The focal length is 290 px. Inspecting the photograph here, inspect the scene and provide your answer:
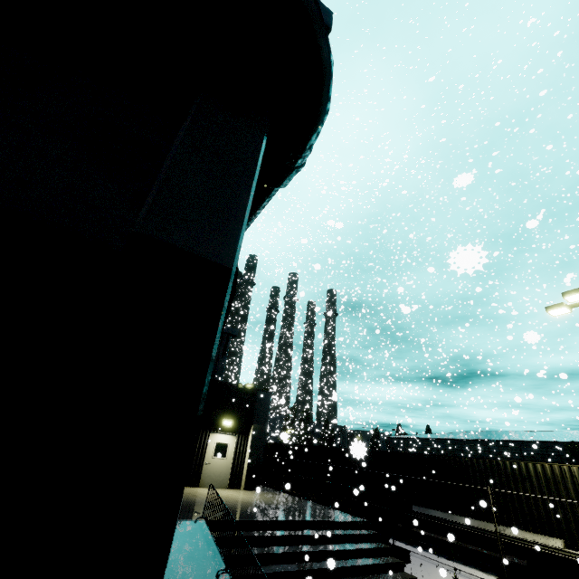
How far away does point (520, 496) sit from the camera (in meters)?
11.7

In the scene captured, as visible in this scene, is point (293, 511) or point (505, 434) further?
point (505, 434)

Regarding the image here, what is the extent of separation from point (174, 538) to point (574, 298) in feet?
50.7

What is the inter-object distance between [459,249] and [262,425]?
17361 mm

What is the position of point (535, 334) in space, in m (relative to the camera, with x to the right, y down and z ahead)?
(2.37, 0.43, 2.79)

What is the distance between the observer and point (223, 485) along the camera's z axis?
1477 cm

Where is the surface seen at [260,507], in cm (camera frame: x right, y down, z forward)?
(-112, 831, 1101)

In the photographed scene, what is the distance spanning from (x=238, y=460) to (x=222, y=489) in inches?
60.9

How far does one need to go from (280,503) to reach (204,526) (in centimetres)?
562

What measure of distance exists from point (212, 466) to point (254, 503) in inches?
155

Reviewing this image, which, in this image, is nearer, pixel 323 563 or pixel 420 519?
pixel 323 563

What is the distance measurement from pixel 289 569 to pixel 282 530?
1580 millimetres

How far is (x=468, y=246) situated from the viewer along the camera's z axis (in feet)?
4.86

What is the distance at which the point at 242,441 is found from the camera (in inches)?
630

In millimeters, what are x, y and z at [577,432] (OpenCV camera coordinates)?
(39968, 19890, 40156)

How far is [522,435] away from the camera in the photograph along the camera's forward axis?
41.6 m

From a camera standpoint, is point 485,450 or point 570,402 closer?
point 570,402

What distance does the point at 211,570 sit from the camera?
20.8 feet

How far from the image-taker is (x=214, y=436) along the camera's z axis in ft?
50.4

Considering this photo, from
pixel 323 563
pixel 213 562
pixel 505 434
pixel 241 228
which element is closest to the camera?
pixel 241 228

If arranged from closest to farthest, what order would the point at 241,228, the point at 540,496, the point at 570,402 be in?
the point at 241,228
the point at 540,496
the point at 570,402

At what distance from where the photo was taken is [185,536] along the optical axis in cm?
736

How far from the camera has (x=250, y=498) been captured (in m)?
13.0
